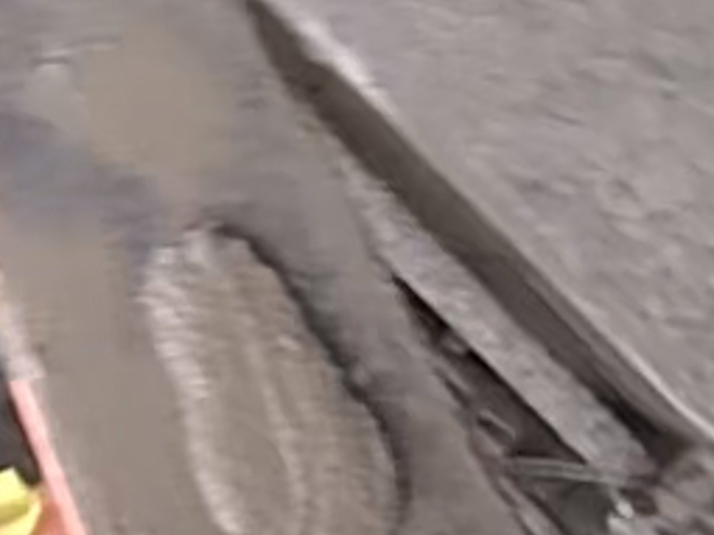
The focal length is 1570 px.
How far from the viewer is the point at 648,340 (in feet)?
4.54

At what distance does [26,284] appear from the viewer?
1.655 feet

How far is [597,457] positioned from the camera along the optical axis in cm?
156.2

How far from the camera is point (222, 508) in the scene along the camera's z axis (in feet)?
1.62

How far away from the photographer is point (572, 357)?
1.57m

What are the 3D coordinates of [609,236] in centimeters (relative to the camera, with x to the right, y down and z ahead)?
(21.2, -2.5, 135.8)

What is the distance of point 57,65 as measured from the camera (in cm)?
54.8

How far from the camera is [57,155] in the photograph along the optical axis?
53.4 cm

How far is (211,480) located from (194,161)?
12.3 centimetres

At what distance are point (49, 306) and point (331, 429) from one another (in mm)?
101

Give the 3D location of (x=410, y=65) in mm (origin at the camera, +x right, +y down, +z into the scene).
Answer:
(43, -167, 1338)

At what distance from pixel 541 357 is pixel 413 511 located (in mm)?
1045

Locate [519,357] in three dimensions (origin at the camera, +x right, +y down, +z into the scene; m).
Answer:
(0.158, 0.089, 1.556)

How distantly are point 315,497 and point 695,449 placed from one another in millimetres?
1096

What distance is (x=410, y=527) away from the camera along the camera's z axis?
52.6cm

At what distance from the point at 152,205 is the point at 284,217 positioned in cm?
4.9

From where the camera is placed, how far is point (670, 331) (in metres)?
1.38

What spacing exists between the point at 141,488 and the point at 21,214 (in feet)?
0.33
